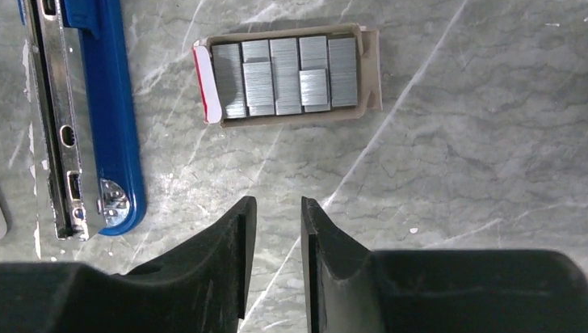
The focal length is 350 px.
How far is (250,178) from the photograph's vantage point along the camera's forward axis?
187mm

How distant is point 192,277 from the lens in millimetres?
68

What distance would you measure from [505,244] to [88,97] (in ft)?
0.746

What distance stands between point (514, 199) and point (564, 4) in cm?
9.6

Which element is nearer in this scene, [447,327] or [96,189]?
[447,327]

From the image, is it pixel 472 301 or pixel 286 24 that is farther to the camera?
pixel 286 24

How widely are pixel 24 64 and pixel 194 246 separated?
153mm

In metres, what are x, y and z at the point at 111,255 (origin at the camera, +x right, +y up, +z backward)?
(-0.107, -0.052, -0.204)

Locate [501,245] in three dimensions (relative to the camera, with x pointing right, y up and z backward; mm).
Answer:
(116, -44, -195)

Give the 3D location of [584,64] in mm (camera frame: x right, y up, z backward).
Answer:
(138, 49, -165)

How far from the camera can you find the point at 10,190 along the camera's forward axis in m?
0.193

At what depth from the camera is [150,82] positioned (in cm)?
17.3

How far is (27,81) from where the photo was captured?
0.572 ft

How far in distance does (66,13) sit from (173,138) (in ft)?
0.230

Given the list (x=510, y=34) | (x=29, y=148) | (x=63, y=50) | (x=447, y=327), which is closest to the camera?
(x=447, y=327)

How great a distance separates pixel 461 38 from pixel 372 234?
0.357 ft

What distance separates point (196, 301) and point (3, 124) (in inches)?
7.20

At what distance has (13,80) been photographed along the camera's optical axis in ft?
0.573

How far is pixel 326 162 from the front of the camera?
0.183m

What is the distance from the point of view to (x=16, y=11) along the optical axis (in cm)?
16.4

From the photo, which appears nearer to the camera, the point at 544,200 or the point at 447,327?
the point at 447,327

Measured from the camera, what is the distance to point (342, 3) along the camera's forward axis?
0.160 meters

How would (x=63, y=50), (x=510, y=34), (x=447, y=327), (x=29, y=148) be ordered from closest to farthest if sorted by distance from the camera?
1. (x=447, y=327)
2. (x=63, y=50)
3. (x=510, y=34)
4. (x=29, y=148)
